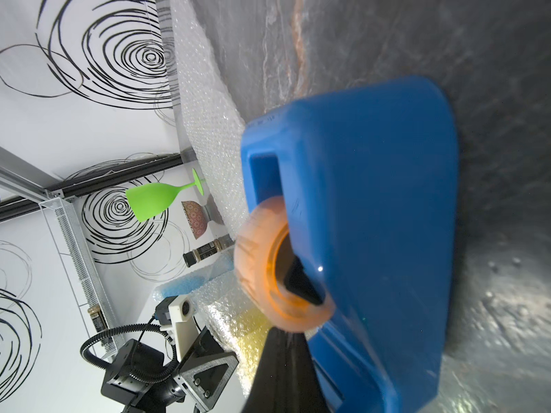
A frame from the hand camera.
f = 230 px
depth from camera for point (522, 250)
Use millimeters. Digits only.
62
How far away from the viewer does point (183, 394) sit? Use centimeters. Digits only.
38
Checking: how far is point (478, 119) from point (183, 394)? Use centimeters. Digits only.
48
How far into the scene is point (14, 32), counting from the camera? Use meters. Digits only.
0.37
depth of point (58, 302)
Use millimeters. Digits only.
710
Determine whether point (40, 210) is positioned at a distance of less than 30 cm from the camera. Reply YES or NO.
NO
